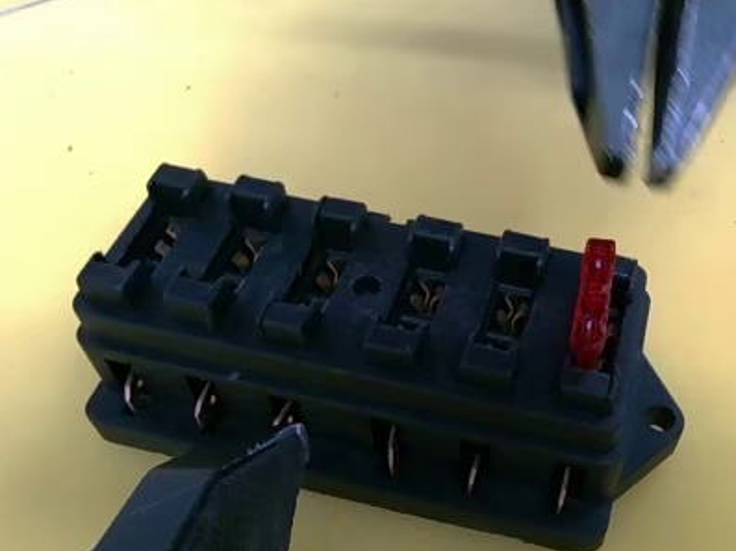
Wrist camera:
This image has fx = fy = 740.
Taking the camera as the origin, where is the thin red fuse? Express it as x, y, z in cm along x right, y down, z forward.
(1.7, -0.9, 11.3)
